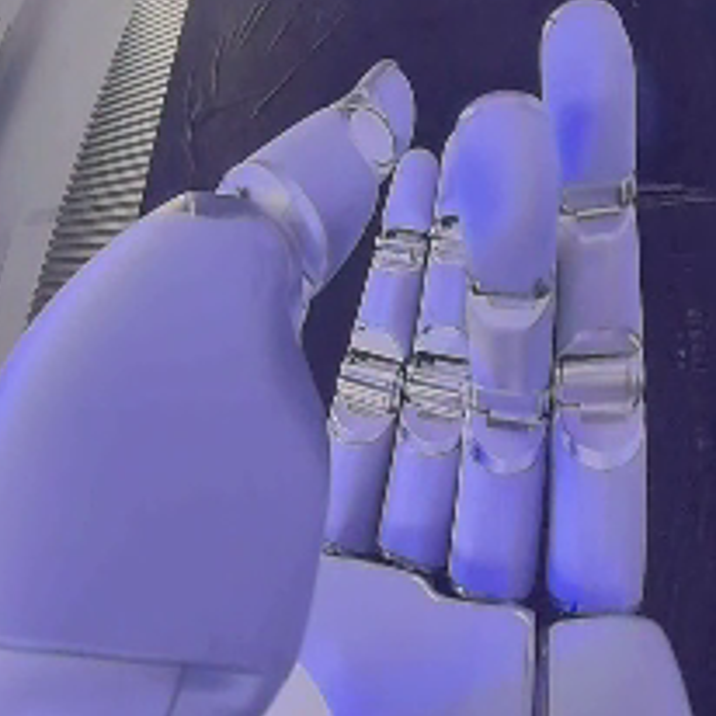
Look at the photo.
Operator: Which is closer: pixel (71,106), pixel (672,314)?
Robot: Pixel (672,314)
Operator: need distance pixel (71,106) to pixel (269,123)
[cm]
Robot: 113.8 centimeters
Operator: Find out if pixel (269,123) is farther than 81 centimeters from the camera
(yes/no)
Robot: Yes
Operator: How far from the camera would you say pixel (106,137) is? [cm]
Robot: 128.2 centimeters
